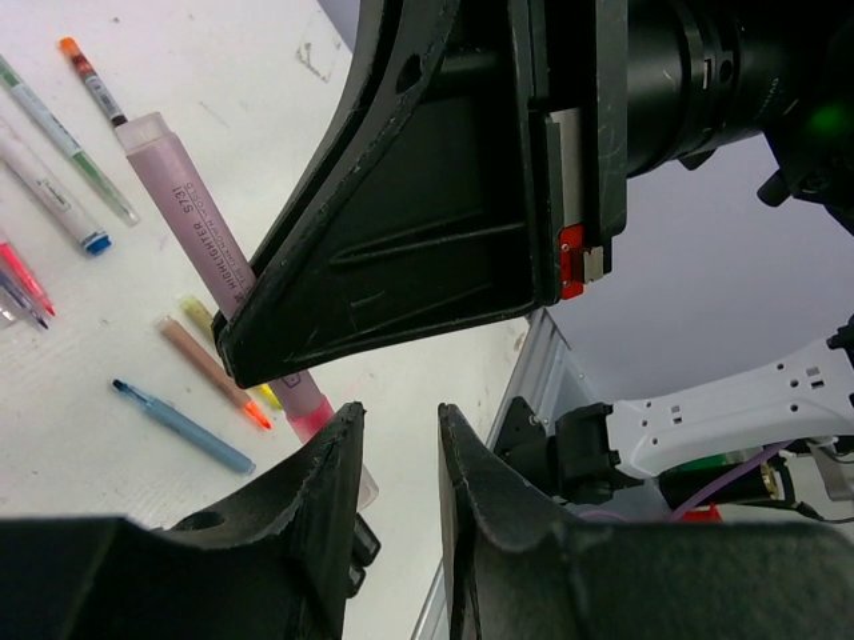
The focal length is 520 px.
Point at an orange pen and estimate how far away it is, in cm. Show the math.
Pixel: (170, 327)
Edges: (162, 319), (270, 428)
Size in the image = √((270 − 162)² + (428 − 319)²) = 153 px
True size ≈ 10.5 cm
Distance from the camera = focal length × true size ÷ size in the image = 520 × 10.5 ÷ 153 = 35.7 cm
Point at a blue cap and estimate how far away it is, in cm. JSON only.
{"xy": [96, 247], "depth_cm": 32.2}
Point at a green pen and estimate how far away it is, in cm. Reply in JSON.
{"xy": [40, 107], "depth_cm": 32.2}
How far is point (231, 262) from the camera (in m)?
0.12
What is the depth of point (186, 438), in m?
0.33
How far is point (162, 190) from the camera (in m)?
0.11
